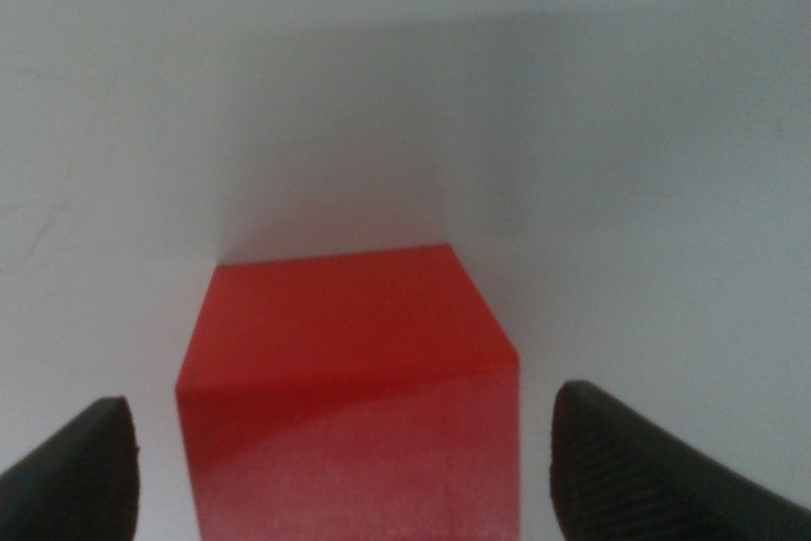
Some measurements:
fingers to the red cube how far Answer: 28 mm
